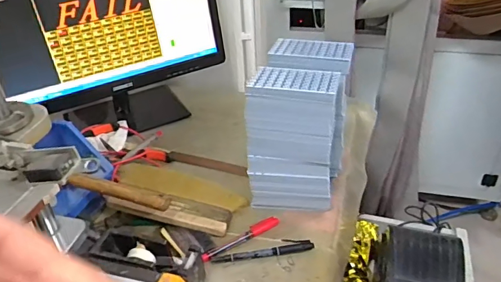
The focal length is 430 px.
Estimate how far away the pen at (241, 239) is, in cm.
60.5
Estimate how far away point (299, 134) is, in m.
0.583
